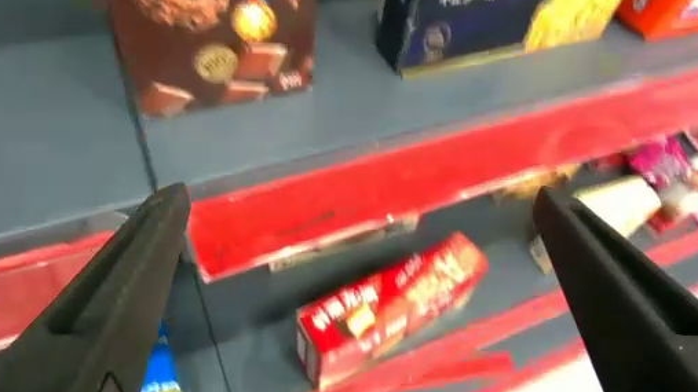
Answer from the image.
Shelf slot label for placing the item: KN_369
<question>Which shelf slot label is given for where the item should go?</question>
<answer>The item should go to the slot labelled KN_369.</answer>
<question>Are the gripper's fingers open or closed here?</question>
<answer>The gripper's fingers are open, with a wide gap between them.</answer>
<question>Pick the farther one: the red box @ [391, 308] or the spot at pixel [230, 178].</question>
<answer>the red box @ [391, 308]</answer>
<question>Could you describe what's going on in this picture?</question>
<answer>The camera looks at grey shelves with red front edges, with two dark gripper fingers at the left and right of the view. A few packaged goods sit on the shelves, including a brown box and a dark blue and yellow one on the upper level and a red one below. The picture is rather blurry, so the writing on the packages is hard to read.</answer>
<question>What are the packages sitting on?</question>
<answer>Grey shelves with red edges</answer>
